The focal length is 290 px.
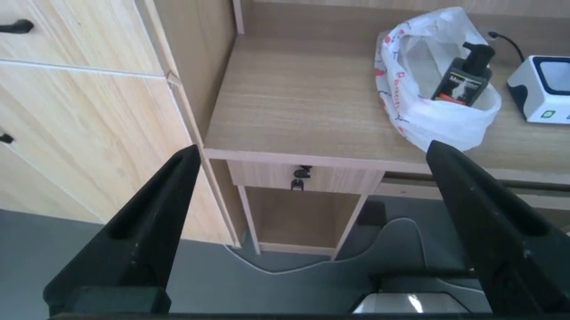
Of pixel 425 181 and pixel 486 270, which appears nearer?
pixel 486 270

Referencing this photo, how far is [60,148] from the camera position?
63.3cm

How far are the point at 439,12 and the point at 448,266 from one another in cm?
87.3

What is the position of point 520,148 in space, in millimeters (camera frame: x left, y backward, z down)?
(-403, -502, -36)

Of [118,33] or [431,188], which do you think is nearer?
[118,33]

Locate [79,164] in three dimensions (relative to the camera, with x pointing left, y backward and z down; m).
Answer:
(0.470, -0.684, -0.010)

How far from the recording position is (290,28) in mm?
680

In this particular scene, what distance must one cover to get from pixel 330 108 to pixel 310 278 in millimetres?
719

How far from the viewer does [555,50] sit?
25.78 inches

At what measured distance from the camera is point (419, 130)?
45.6cm

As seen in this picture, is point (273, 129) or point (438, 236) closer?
point (273, 129)

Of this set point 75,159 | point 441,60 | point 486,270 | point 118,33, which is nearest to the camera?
point 486,270

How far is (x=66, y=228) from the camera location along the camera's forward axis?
1.19m

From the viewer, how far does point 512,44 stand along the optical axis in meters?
0.63

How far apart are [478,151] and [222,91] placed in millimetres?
464

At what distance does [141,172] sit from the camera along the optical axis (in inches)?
26.48

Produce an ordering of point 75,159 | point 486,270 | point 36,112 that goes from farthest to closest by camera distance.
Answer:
1. point 75,159
2. point 36,112
3. point 486,270

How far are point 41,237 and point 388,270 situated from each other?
1.33 meters

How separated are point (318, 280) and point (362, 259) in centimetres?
18.5

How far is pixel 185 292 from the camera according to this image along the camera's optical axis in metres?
1.03

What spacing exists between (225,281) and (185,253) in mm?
189

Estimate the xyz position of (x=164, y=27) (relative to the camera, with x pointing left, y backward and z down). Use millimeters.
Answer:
(153, -379, -183)

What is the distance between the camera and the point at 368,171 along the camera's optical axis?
0.53 meters
